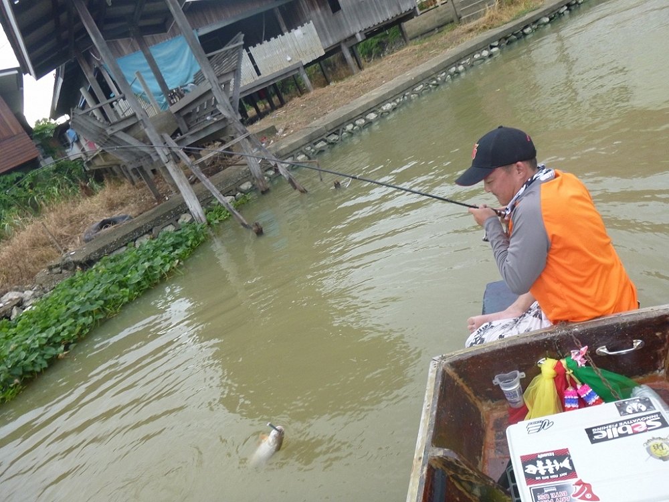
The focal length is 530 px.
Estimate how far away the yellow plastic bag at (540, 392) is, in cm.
241.0
